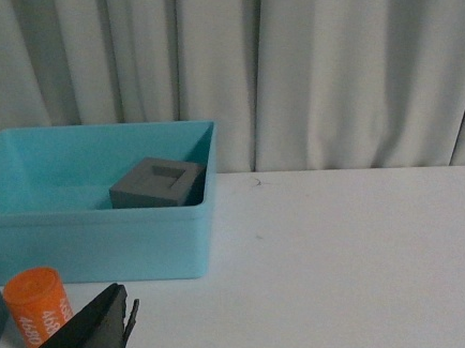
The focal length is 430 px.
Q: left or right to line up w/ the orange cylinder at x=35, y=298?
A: left
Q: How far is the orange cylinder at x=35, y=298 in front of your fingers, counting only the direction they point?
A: ~18.3 centimetres
